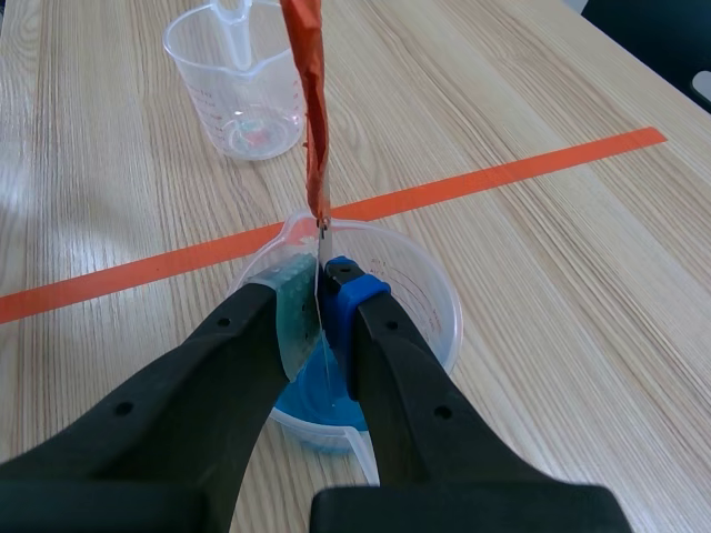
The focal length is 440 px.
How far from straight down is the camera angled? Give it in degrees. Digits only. 33
